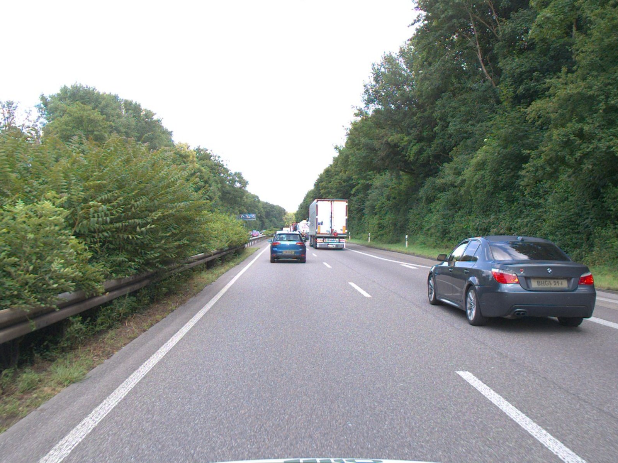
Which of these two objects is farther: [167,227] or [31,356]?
[167,227]

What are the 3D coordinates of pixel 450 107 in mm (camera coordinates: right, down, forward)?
(9393, -7849, 41455)

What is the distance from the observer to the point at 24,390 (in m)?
5.73

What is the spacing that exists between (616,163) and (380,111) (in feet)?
123

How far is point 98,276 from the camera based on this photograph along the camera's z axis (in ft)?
26.6

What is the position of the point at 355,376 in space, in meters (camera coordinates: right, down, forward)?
(0.49, 1.47, 6.66)

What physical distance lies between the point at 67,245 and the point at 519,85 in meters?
32.1

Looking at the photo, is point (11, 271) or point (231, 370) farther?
point (231, 370)

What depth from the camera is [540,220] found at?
27590 millimetres

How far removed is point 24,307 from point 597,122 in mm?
18950

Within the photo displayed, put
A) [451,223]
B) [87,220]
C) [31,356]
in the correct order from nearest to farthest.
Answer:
[31,356] → [87,220] → [451,223]

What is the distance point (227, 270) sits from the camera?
2317 cm

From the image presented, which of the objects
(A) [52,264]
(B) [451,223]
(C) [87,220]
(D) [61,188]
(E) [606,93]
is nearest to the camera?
(A) [52,264]

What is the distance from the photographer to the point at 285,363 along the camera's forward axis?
7263 millimetres

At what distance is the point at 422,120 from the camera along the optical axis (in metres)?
55.0

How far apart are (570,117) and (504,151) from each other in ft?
29.9

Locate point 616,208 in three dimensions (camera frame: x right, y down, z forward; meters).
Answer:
(11.22, -0.79, 22.94)

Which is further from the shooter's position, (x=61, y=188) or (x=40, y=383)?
(x=61, y=188)

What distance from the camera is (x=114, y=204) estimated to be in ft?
31.8

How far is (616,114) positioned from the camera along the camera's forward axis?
2049 centimetres

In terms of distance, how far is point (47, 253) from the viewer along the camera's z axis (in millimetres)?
6500

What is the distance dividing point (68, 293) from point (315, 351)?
308 cm

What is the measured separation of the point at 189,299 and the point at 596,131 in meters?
14.4
